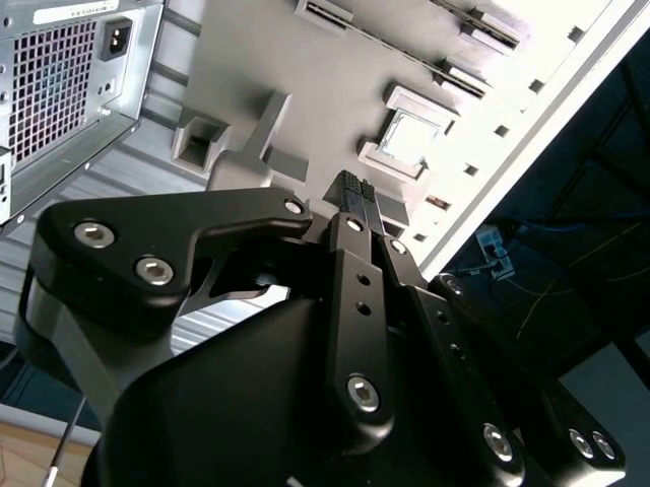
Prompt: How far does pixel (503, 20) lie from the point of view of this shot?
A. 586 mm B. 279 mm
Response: B

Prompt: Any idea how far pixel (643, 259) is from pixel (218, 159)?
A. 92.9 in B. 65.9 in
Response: B

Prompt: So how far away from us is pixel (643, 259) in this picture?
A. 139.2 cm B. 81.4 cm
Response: A

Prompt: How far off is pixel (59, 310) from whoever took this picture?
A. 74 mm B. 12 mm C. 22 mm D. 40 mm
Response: A

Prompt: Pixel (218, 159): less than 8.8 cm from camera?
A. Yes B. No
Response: B

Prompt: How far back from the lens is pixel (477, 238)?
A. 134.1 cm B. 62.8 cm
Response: A

